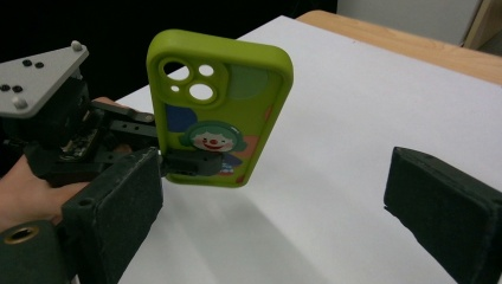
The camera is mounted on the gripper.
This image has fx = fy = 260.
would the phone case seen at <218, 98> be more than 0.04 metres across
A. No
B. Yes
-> B
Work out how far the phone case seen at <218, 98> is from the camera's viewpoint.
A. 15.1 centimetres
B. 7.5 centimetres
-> A
